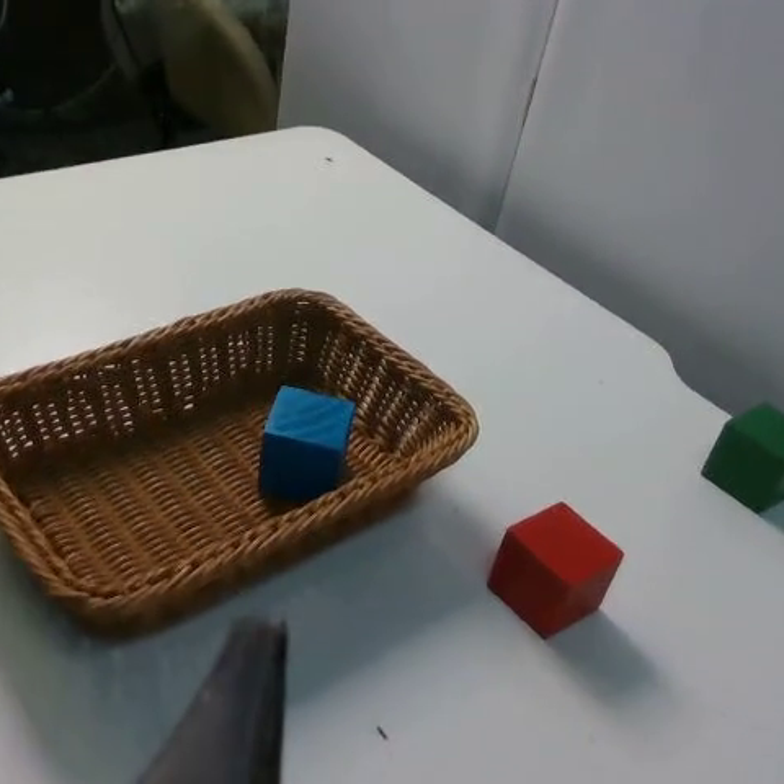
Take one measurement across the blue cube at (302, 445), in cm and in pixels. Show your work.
Real size ≈ 4.9 cm
Endpoints: (264, 439), (344, 453)
Apparent size = √((344 − 264)² + (453 − 439)²) = 81 px
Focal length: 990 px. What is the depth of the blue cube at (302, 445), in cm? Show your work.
Depth = focal length × real size ÷ apparent size = 990 × 4.9 ÷ 81 = 59.9 cm
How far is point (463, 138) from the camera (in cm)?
104.6
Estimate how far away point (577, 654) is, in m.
0.57
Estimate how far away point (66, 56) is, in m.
2.56
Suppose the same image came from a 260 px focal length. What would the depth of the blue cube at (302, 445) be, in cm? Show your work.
Depth = focal length × real size ÷ apparent size = 260 × 4.9 ÷ 81 = 15.7 cm
